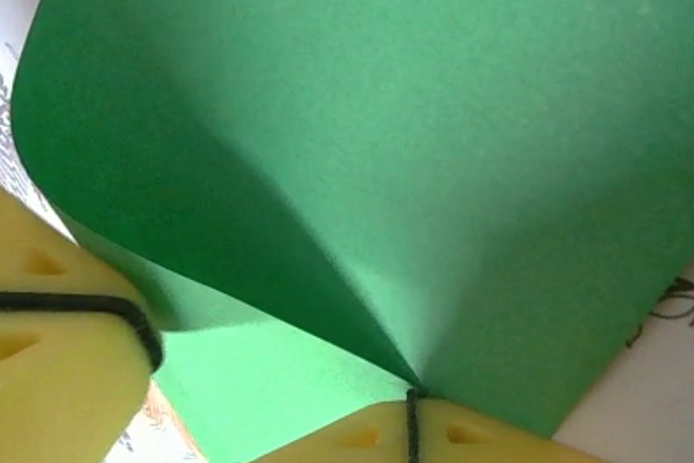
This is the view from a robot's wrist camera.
The sideways and vertical offset from the gripper's axis to the green paper sheet at (x=418, y=50) is 0.0 centimetres to the right and 5.4 centimetres up.
